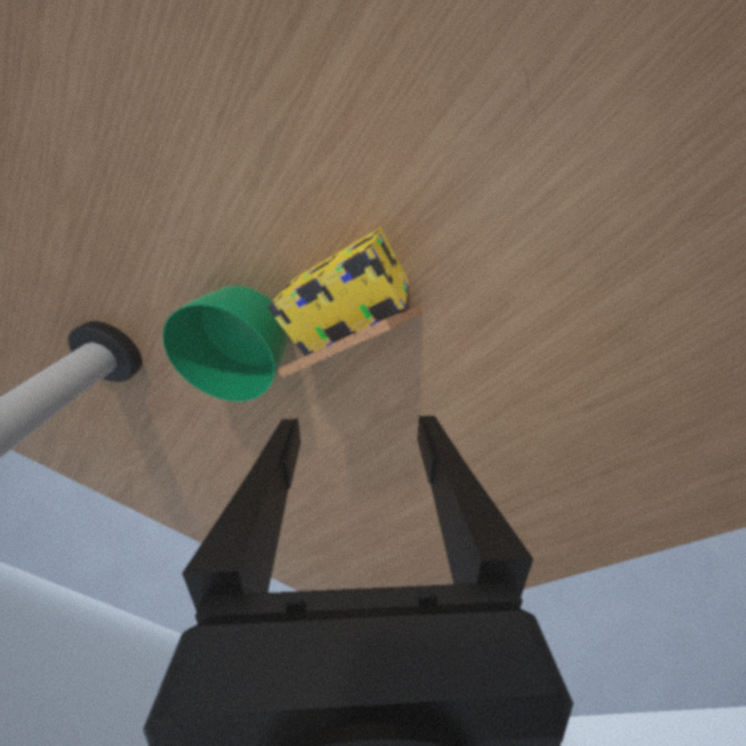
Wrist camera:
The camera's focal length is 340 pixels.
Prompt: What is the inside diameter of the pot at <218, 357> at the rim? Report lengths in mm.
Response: Around 122 millimetres.

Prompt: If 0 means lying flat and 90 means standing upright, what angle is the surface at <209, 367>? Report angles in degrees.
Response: Around 83 deg.

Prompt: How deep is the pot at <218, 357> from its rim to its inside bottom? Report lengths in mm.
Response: Around 64 millimetres.

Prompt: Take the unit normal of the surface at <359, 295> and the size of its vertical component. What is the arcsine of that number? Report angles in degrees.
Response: Around 90 deg.

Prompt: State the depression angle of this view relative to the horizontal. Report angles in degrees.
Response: Around 54 deg.

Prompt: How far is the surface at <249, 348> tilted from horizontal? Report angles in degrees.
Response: Around 0 deg.

